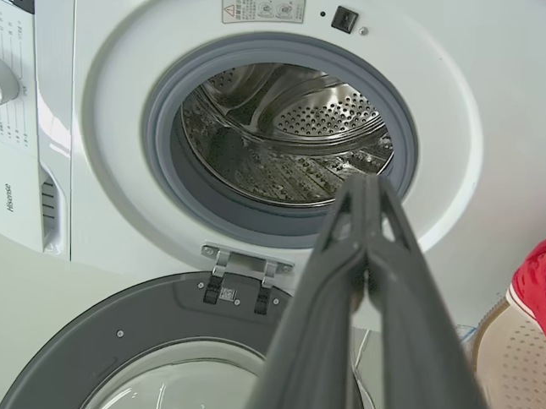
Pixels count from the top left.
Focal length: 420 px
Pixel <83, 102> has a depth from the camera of 19.7 inches.
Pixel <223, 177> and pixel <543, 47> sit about 19.1 inches from each other.
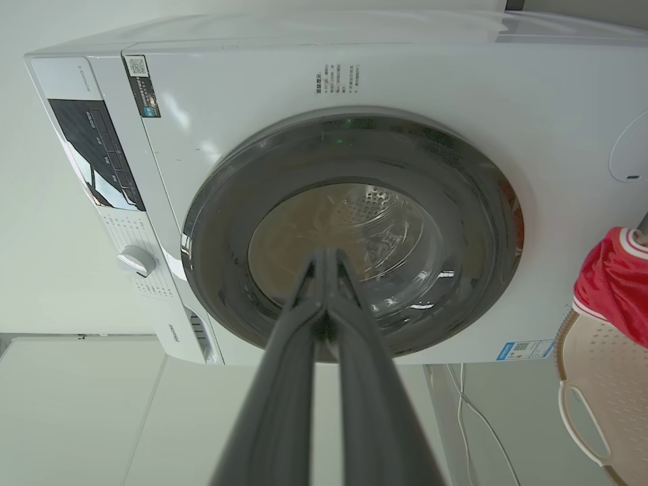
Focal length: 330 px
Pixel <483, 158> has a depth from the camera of 14.8 inches.
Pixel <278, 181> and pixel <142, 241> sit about 10.3 inches from each other.
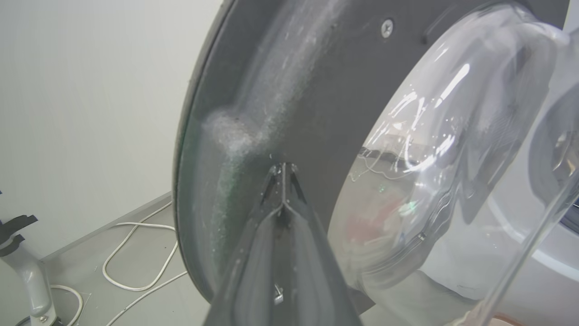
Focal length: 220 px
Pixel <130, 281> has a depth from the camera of 24.5 inches.
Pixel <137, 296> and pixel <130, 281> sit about 2.4 inches from each other.
